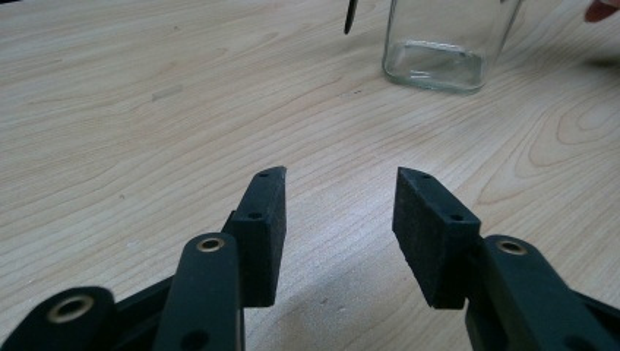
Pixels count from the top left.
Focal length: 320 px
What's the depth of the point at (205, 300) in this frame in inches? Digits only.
2.2
